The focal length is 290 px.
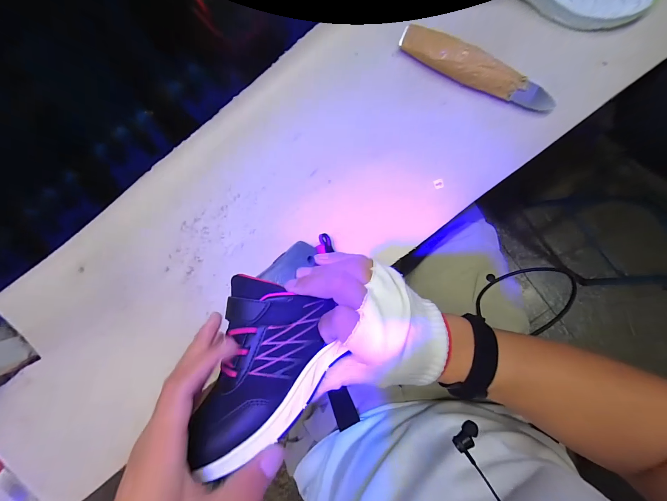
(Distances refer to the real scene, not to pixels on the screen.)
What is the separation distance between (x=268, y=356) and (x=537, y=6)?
434 millimetres

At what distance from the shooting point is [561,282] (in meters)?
0.962

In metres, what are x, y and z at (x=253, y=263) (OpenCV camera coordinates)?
(-0.091, 0.014, 0.331)

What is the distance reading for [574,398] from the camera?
258mm

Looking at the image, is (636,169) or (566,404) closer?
(566,404)

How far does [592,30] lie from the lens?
11.67 inches

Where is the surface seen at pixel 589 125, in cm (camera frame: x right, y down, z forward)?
(66.8, -32.7, 75.6)

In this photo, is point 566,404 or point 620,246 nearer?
point 566,404

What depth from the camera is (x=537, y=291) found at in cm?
100.9

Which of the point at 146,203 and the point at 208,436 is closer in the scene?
the point at 208,436

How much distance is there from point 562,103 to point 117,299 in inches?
21.47

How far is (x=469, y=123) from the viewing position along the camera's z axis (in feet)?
0.995

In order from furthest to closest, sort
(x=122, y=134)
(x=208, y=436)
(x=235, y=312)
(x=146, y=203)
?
(x=122, y=134) → (x=146, y=203) → (x=235, y=312) → (x=208, y=436)

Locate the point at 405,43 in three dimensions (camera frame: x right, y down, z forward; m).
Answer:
(0.076, -0.216, 0.303)

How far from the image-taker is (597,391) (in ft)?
0.830

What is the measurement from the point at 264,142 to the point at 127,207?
0.181 meters

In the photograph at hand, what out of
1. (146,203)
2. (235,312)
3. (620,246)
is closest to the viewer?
(235,312)

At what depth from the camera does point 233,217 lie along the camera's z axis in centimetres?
33.3

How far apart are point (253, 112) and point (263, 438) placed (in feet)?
1.040

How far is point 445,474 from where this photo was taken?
259 millimetres

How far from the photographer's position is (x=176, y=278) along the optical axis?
0.338 meters

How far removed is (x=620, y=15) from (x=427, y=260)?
1.120 feet

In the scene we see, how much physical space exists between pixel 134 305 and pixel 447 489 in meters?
0.382
